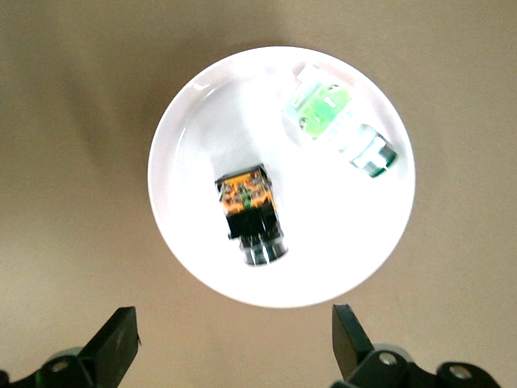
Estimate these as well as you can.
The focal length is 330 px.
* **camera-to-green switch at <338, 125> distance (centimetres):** 20.4
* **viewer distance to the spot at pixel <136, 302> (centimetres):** 28.6
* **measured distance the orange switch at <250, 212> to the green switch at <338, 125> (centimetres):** 8.0
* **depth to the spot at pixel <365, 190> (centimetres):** 23.9
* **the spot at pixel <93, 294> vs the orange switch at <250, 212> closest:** orange switch at <250, 212>
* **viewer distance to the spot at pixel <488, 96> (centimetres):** 22.0
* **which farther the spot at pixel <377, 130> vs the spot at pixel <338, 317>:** spot at pixel <377, 130>
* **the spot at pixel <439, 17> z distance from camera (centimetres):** 21.1
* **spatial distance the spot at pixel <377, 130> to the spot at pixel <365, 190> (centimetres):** 4.7
